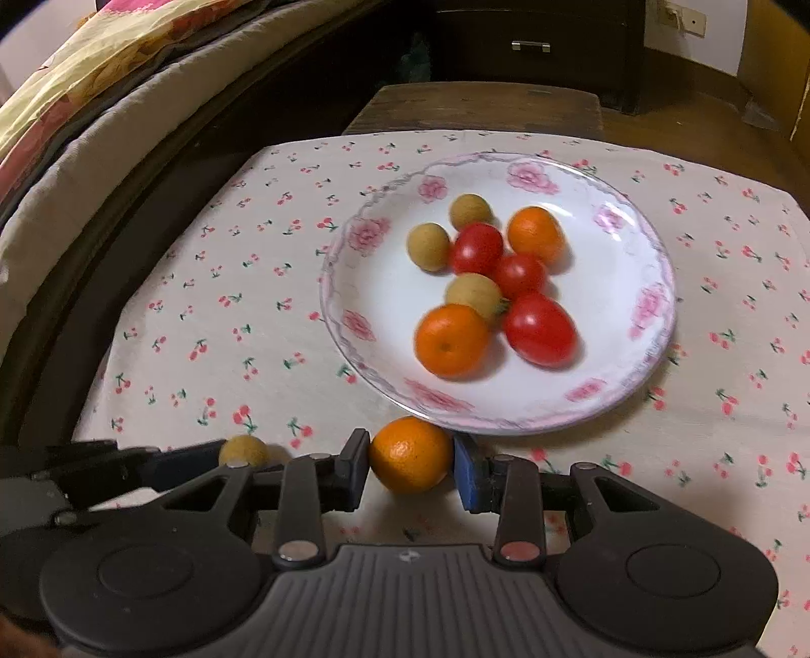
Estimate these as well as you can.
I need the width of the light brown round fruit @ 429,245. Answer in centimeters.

2.5

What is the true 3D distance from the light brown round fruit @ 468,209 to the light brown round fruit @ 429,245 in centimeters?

3.6

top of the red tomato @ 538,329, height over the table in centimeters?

3.3

